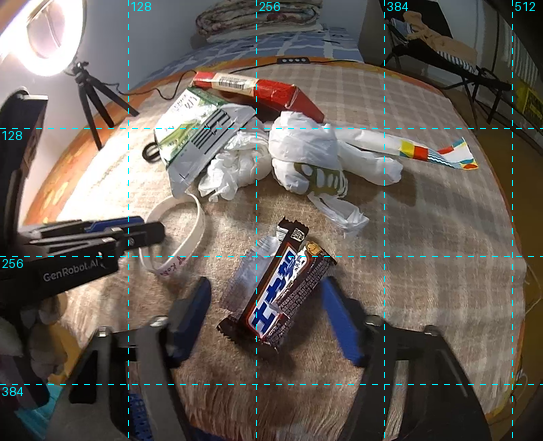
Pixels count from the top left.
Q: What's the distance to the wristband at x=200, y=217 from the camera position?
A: around 158 millimetres
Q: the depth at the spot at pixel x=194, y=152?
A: around 157 millimetres
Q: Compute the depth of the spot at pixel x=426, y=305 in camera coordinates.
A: around 107 millimetres
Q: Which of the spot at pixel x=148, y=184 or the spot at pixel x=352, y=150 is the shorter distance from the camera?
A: the spot at pixel x=352, y=150
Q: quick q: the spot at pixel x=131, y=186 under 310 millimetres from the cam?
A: yes
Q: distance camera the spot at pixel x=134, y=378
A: around 107 millimetres
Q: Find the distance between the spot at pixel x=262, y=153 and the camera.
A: around 153 millimetres
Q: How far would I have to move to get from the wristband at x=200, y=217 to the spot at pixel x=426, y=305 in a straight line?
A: around 182 millimetres
